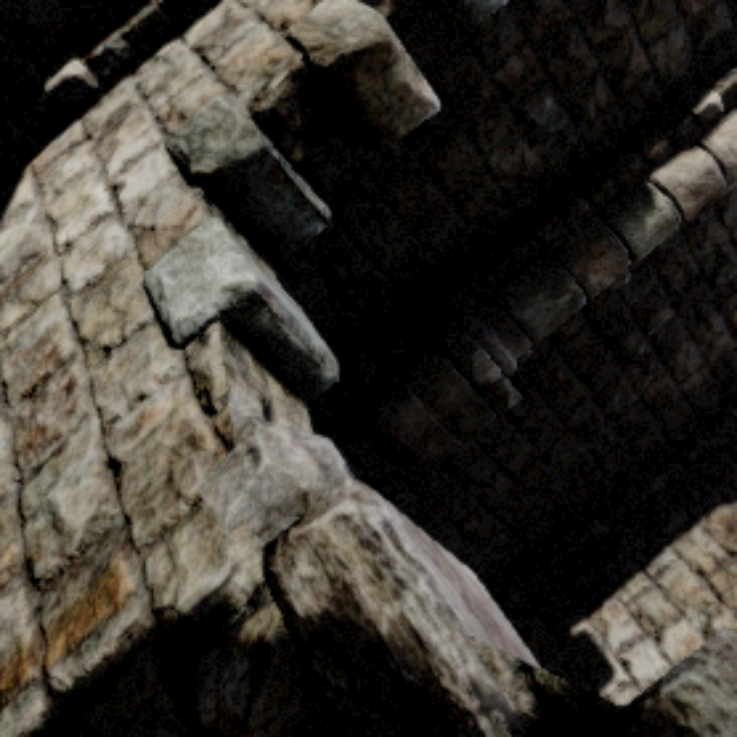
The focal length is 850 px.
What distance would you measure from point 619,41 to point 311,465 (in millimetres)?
6494

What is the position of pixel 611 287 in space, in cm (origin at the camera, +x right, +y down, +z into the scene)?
(257, -92, 947)

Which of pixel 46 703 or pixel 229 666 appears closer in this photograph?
pixel 229 666

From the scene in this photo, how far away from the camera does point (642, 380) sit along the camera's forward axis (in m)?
11.2

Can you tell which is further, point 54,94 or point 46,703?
point 54,94

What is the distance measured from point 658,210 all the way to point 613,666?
5.88m

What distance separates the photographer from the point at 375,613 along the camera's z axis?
8.45 ft

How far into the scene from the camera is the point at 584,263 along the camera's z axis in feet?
28.6

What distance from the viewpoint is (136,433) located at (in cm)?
356

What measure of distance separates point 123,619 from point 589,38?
6.87 metres

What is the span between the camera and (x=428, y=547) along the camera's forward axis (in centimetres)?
294

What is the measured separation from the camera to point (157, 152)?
4.89 m

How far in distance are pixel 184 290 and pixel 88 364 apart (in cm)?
62

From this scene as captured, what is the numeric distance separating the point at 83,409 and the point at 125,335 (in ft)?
1.34

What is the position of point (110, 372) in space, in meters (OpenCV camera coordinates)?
(-1.21, 0.01, 3.89)

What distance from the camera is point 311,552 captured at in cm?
278

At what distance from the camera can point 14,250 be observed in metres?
5.10

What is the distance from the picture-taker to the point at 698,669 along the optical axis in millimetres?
2168

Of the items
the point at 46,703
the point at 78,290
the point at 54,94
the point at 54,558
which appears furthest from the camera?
the point at 54,94

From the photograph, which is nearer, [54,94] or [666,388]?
[54,94]

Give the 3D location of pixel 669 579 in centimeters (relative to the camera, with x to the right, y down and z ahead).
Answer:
(372, 256, 1177)

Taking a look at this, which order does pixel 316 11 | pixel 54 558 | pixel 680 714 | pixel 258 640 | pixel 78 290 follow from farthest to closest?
1. pixel 316 11
2. pixel 78 290
3. pixel 54 558
4. pixel 258 640
5. pixel 680 714

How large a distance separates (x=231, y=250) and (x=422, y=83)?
72.1 inches
